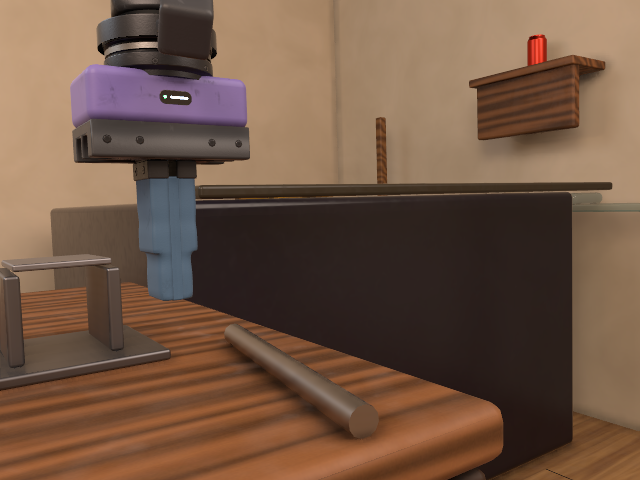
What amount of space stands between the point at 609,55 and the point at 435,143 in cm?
87.2

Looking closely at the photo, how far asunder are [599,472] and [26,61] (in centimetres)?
265.4

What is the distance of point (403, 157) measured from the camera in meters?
2.900

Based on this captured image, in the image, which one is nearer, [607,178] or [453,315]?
[453,315]

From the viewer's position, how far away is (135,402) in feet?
1.311

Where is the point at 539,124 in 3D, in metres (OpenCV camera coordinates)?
(0.792, -0.417, 2.046)

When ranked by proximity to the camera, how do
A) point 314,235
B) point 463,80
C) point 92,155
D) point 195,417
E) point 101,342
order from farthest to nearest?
point 463,80 → point 314,235 → point 101,342 → point 195,417 → point 92,155

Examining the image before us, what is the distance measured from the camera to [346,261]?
4.389ft

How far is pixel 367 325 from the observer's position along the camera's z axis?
4.531 ft

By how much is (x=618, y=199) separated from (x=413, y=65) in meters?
1.225

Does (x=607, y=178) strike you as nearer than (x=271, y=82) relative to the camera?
Yes

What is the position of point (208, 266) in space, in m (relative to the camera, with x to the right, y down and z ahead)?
(-0.224, 0.053, 1.141)

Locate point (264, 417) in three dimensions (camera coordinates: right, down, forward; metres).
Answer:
(-0.036, 0.114, 0.364)

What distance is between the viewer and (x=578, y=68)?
1.941 m

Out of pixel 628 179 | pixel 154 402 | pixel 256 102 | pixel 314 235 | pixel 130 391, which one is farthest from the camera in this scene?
pixel 256 102

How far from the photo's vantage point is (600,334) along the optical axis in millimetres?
2093

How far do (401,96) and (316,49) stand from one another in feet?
2.214

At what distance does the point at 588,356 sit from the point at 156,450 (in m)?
2.151

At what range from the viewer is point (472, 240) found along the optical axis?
5.200 feet

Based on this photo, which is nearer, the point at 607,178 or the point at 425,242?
the point at 425,242

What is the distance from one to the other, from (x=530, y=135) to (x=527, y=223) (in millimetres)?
707

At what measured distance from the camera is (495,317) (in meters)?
1.653

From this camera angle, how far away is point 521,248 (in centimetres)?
171.1
